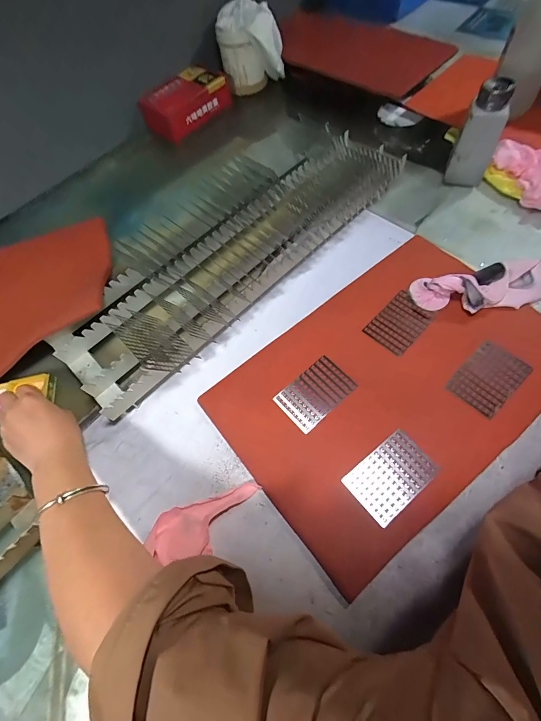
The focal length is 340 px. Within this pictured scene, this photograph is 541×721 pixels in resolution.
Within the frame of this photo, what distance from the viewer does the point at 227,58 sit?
0.719m

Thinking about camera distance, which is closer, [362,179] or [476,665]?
[476,665]

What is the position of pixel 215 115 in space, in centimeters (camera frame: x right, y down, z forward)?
(-11.5, -51.8, 71.5)

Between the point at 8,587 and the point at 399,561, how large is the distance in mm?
410

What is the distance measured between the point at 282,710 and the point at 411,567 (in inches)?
8.11

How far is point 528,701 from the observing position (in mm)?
125

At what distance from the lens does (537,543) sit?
20.1cm

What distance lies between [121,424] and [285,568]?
0.249 meters

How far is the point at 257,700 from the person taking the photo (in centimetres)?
16.7

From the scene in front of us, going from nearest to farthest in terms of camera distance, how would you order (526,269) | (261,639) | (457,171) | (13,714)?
1. (261,639)
2. (13,714)
3. (526,269)
4. (457,171)

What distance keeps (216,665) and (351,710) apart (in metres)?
0.073

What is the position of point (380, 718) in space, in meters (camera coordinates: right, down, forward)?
(0.047, 0.155, 0.147)

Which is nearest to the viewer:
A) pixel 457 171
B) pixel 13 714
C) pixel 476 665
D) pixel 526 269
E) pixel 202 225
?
pixel 476 665

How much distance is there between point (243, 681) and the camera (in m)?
0.174

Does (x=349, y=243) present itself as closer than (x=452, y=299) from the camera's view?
No

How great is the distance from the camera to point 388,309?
1.455 feet

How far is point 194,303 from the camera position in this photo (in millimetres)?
442

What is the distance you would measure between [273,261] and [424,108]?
2.052 feet

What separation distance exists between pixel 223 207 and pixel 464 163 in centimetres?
42.1

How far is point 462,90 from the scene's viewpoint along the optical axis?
27.43 inches

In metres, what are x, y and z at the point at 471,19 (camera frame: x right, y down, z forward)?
(0.421, -0.716, 0.710)

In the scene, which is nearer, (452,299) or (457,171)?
(452,299)

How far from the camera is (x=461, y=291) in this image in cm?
41.2
